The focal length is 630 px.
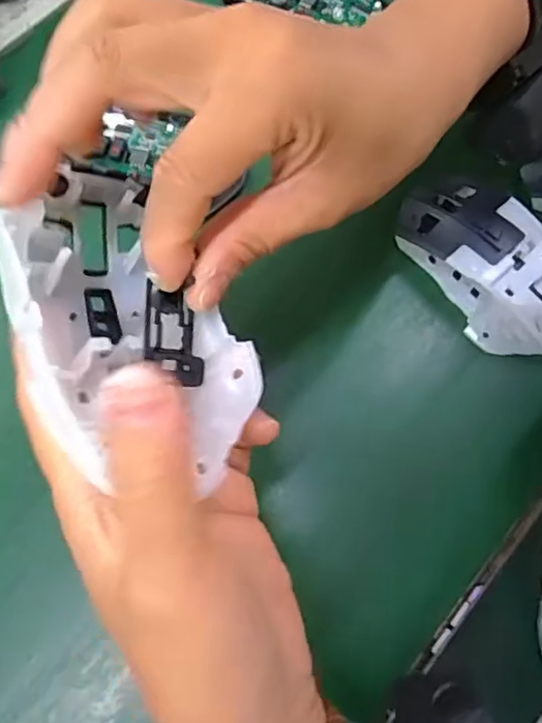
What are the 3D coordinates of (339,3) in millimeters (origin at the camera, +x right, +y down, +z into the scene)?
(43, -223, 377)

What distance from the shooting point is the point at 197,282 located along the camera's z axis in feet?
0.64

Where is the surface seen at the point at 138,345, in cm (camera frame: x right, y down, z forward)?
(-4.1, -0.6, 20.3)

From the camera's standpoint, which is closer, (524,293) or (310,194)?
(310,194)

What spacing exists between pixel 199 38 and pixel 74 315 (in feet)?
0.32

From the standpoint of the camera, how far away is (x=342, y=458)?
1.060 feet

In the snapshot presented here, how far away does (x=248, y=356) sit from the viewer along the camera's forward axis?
0.689 feet

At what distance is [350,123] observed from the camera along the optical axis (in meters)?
0.18

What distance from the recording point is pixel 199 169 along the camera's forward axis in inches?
6.65

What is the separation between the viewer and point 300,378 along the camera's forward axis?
1.092ft

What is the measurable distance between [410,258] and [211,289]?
0.17 m

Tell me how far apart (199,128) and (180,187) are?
0.02 m

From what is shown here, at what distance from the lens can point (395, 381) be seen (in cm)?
32.9

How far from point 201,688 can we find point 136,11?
0.573ft

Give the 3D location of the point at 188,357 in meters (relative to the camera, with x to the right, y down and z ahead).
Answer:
(-0.026, -0.002, 0.207)

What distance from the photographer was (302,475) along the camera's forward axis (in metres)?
0.32

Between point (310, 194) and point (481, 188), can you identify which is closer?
point (310, 194)

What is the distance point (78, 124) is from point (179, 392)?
7.7 cm

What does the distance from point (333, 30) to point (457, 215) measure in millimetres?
142

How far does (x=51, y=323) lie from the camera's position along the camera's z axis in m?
0.21
